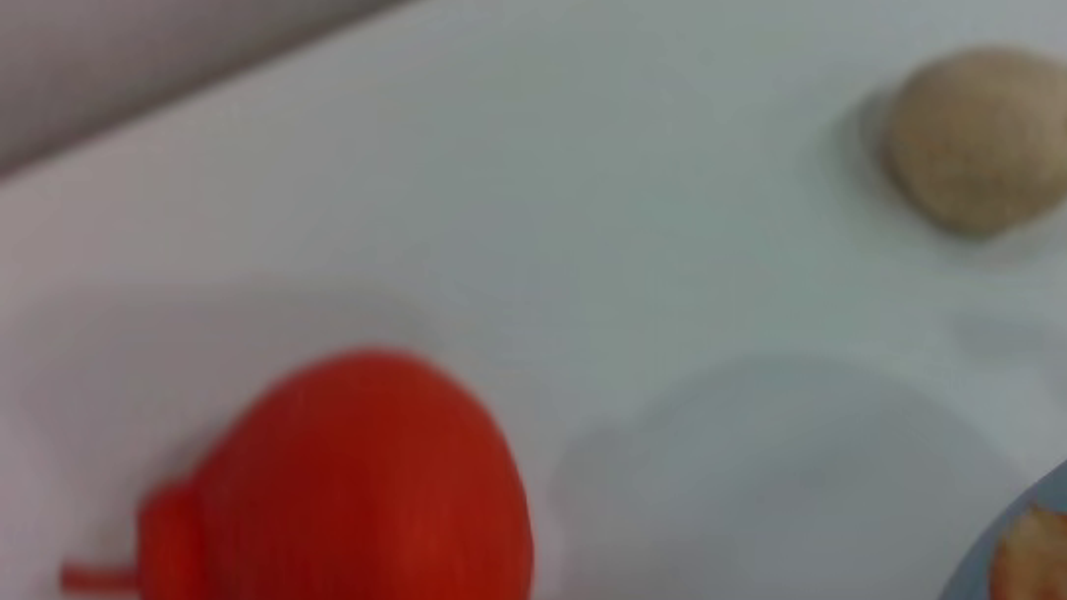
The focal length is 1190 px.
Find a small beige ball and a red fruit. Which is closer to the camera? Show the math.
Small beige ball: at (997, 132), depth ≈ 35.6 cm
Red fruit: at (342, 555), depth ≈ 24.2 cm
Depths: 24.2 < 35.6
Closer to the camera: red fruit
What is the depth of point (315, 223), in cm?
33.8
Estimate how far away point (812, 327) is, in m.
0.355
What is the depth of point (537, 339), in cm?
33.5
